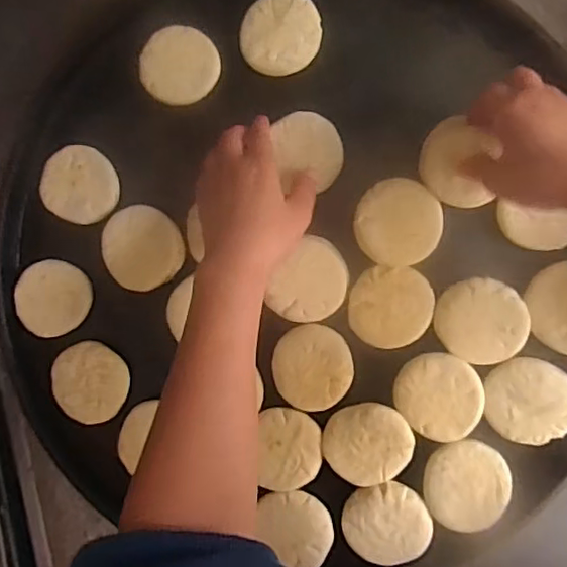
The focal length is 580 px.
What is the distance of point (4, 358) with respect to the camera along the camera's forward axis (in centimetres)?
56.4

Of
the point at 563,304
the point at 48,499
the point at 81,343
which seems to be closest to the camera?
the point at 563,304

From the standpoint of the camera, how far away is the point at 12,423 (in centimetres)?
58.1

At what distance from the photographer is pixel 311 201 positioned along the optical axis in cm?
45.6

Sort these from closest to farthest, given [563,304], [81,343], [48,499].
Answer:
1. [563,304]
2. [81,343]
3. [48,499]

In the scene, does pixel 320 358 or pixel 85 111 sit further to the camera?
pixel 85 111

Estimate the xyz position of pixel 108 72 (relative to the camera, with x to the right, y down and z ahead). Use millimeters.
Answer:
(-169, -204, 547)

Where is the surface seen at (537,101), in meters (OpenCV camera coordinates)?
(0.162, -0.117, 0.371)

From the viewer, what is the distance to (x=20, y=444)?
583mm

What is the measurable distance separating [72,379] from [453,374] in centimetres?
32.9

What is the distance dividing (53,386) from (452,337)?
0.35m

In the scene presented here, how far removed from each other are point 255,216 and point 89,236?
18.4 cm

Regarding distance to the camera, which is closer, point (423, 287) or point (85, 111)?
point (423, 287)

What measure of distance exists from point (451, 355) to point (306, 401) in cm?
12.6

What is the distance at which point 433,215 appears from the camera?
0.47m

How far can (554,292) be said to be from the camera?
0.48 m

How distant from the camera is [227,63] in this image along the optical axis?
0.55 metres

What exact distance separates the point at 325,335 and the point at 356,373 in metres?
0.04

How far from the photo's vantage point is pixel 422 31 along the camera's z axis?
1.604ft

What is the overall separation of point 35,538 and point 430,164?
0.51 meters

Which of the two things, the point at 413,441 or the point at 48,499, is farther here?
the point at 48,499

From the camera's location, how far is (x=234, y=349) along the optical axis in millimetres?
386

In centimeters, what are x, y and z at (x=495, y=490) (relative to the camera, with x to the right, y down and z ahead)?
(17.0, 16.5, 48.7)
